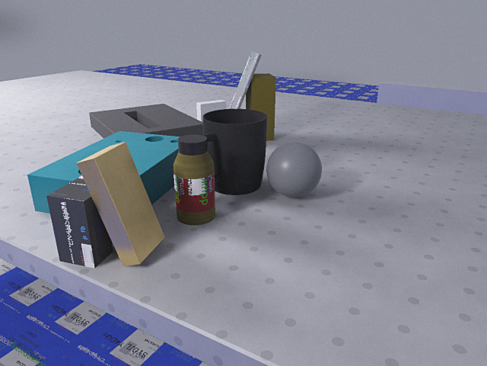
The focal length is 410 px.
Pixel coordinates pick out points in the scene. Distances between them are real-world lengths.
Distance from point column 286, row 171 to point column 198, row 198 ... 10.8 cm
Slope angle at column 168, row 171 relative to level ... 90 deg
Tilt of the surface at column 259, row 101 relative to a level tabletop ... 90 deg
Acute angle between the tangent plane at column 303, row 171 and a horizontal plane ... 74 deg
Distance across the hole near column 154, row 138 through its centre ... 2.6 cm
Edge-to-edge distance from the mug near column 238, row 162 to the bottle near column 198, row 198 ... 0.4 cm
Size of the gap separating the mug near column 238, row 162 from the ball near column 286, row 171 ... 0.7 cm
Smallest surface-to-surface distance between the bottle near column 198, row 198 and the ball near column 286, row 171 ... 7.3 cm
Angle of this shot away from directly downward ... 67 deg
